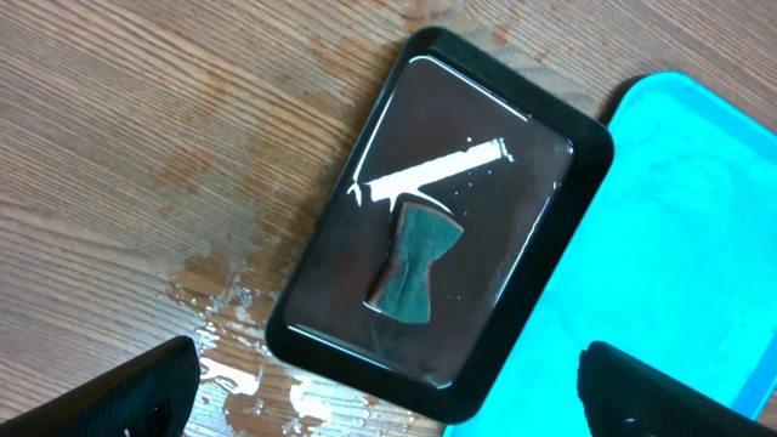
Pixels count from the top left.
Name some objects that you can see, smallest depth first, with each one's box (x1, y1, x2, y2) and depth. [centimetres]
green sponge: [365, 203, 463, 324]; 30.8 cm
black rectangular tray: [266, 28, 613, 424]; 34.2 cm
bright blue tray: [447, 73, 777, 437]; 37.5 cm

